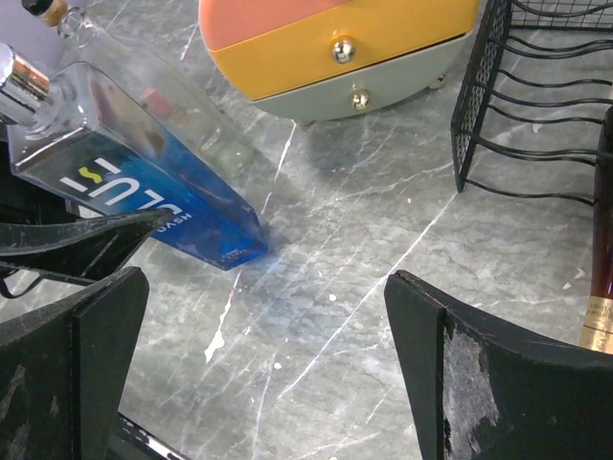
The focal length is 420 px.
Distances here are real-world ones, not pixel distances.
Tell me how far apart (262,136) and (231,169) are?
0.058 metres

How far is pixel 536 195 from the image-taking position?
1.322ft

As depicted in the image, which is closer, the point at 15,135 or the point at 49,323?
the point at 49,323

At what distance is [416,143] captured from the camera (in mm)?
461

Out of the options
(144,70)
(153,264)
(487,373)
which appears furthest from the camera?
(153,264)

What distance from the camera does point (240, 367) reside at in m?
0.461

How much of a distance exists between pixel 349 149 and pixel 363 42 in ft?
0.463

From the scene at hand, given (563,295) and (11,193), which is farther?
(563,295)

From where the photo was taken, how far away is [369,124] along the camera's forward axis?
485 mm

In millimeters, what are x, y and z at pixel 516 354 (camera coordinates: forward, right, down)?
(74, 36, 21)

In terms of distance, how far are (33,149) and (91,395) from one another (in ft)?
0.576

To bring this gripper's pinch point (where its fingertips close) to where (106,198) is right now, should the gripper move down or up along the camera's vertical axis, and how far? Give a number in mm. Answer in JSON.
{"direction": "up", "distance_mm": 40}

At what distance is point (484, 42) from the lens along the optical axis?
1.064 feet

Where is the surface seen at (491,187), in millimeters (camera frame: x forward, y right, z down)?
(424, 184, -43)

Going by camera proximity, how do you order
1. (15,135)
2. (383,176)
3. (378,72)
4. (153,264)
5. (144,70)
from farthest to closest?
1. (153,264)
2. (383,176)
3. (378,72)
4. (144,70)
5. (15,135)

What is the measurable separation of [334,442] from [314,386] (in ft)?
0.179

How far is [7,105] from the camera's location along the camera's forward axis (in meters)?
0.220

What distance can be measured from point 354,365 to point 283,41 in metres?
0.313

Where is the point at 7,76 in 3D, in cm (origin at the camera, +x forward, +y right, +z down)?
(21.1, -16.1, -8.3)

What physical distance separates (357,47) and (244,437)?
40.4cm

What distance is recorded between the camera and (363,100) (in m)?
0.424

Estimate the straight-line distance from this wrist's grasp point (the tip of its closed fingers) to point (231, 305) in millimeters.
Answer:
351

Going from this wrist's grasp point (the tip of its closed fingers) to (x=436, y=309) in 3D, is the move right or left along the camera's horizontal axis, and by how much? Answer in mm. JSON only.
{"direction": "right", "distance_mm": 47}

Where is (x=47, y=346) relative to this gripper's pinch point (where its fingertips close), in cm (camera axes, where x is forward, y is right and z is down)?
(-6.4, -4.0, 0.7)

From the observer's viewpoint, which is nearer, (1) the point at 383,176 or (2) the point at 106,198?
(2) the point at 106,198

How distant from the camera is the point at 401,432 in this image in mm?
394

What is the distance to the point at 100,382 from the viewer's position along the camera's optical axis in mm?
110
